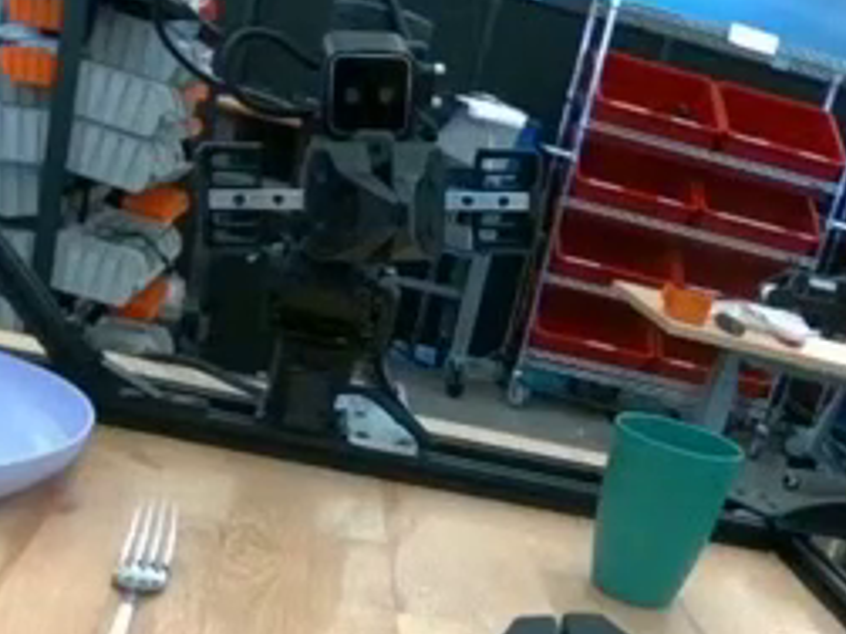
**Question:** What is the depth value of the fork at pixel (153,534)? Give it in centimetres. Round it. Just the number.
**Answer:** 58

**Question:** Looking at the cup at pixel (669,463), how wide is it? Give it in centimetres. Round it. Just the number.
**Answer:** 7

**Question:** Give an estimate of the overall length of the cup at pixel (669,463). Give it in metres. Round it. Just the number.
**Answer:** 0.11

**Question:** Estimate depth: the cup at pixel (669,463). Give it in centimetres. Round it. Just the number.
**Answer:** 62

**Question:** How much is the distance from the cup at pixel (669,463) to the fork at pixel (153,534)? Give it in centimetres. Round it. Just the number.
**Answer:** 29

